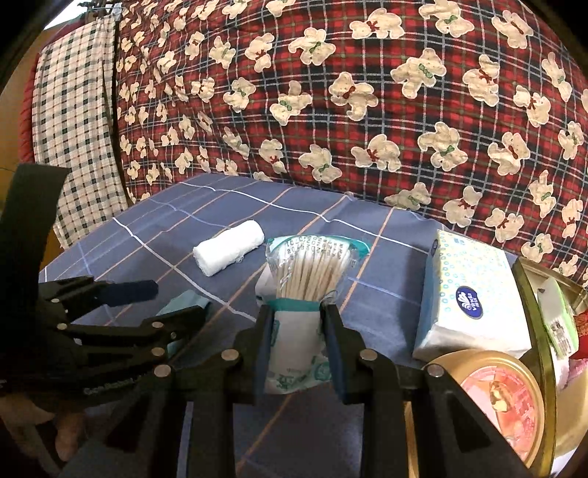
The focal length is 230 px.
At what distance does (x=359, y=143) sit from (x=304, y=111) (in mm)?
100

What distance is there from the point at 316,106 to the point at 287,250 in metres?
0.272

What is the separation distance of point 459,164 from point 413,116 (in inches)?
3.73

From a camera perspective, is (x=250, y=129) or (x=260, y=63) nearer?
(x=260, y=63)

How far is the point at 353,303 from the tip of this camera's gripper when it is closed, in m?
0.083

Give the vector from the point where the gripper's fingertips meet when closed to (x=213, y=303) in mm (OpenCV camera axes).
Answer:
(-76, 9, 61)

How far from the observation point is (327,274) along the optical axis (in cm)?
12.5

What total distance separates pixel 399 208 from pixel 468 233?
0.133m

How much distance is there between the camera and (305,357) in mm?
104

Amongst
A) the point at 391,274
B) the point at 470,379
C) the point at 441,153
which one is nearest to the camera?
the point at 470,379

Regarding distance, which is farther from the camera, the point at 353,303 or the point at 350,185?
the point at 350,185

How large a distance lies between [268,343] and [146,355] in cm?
6.0

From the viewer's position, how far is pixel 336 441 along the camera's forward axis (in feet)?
0.331

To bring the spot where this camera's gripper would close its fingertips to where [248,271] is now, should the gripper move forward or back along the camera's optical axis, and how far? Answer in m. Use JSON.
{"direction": "forward", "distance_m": 0.094}

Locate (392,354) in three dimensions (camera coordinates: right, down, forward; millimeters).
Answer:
(74, 78, 151)

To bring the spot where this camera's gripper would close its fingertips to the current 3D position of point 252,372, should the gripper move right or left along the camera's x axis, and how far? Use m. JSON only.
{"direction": "left", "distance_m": 0.017}

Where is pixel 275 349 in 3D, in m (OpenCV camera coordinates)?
(-0.011, 0.048, 0.105)

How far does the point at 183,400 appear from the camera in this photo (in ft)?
0.203

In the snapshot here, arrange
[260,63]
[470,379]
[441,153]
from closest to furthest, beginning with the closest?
1. [470,379]
2. [441,153]
3. [260,63]

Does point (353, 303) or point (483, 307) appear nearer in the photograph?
point (483, 307)

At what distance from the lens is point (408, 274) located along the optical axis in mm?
224

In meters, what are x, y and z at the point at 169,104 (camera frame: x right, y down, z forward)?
(-0.359, -0.418, 0.457)

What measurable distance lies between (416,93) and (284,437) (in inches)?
14.84

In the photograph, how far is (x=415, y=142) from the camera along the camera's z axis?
0.256m

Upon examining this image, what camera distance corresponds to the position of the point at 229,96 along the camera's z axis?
1.107 feet

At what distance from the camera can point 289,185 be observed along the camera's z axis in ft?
1.321

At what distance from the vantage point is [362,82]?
23.5 centimetres
